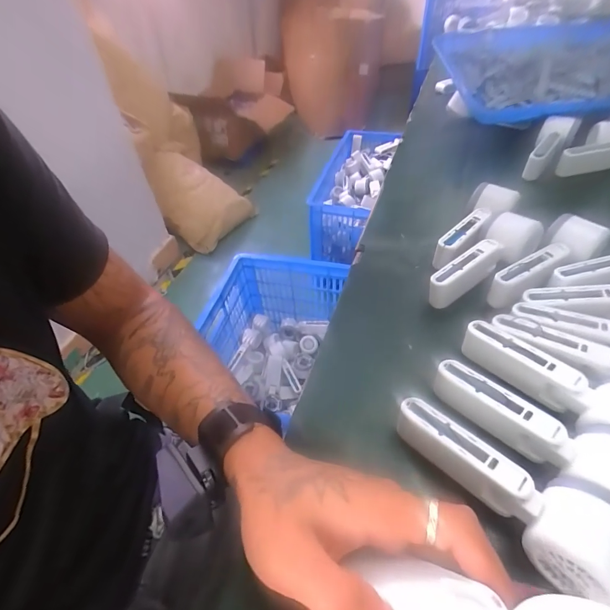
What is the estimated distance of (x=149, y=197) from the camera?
58.62 inches

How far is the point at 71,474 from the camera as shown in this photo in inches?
13.31

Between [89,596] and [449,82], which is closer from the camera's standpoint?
[89,596]

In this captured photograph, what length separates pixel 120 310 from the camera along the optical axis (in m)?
0.33

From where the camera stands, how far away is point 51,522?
0.32 meters

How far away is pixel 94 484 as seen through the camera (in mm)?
349

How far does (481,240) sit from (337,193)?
0.91m

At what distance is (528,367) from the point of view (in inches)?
12.31

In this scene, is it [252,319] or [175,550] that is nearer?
[175,550]

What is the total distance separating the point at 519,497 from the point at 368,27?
1.52m

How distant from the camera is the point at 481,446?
0.873 ft

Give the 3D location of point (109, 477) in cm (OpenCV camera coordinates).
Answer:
(-20.0, 17.6, 35.9)

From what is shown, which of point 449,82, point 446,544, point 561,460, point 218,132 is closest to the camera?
point 446,544

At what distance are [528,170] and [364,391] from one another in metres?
0.47

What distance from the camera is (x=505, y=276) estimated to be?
0.38 metres

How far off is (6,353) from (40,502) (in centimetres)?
17.1

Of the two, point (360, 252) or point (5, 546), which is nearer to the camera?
point (5, 546)

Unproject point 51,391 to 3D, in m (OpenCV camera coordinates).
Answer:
(-0.192, 0.065, 0.266)

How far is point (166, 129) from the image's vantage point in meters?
1.52

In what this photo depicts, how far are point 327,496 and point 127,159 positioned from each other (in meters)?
1.58

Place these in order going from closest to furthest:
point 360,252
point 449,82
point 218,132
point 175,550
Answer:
point 175,550, point 360,252, point 449,82, point 218,132

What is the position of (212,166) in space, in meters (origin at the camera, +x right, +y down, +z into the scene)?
(-0.503, -0.753, 1.914)

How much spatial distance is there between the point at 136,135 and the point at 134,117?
0.07 meters
